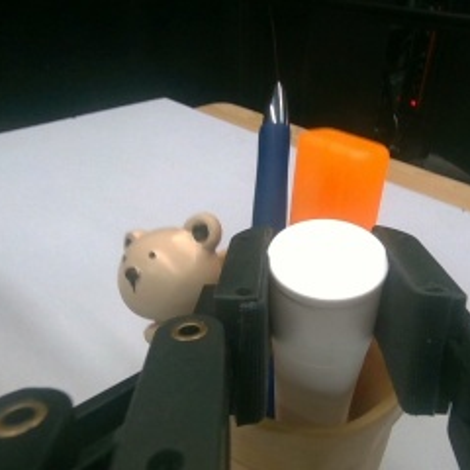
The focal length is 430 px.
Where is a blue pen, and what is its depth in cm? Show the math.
Location: (271, 177)
Edge pixels: (256, 153), (288, 155)
Size in the image = sqrt((288 - 256)^2 + (155 - 153)^2) = 32 px
Physical size: about 1.1 cm
Depth = focal length * physical size / size in the image = 430 * 1.1 / 32 = 14.8 cm
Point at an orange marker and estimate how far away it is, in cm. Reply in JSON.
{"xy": [337, 179], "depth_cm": 11.4}
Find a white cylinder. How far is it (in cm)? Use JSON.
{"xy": [326, 294], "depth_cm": 7.7}
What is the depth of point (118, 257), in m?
0.269
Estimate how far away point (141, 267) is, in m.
0.104
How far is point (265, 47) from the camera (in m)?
1.316
